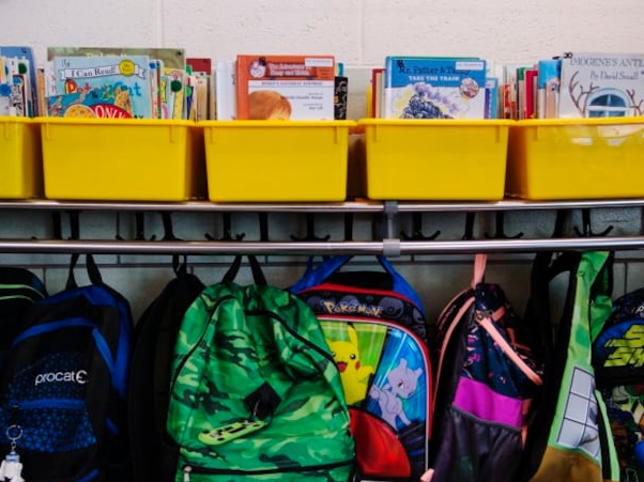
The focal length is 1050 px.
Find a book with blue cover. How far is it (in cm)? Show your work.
Position in the image: (438, 89)
Edge pixels: (384, 84), (496, 92)
Apparent span = √((496 - 384)² + (92 - 84)²) = 112 px
Real span ≈ 20.0 cm
Distance = focal length · real span / apparent span = 1050 · 20.0 / 112 = 187.5 cm
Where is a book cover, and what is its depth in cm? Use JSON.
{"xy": [613, 84], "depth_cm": 188.9}
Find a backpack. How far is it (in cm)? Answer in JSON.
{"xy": [155, 408], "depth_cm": 194.4}
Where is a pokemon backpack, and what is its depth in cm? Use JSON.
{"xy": [378, 376], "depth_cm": 196.8}
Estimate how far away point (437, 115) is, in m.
1.875
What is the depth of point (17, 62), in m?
1.912
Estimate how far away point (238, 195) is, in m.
1.874
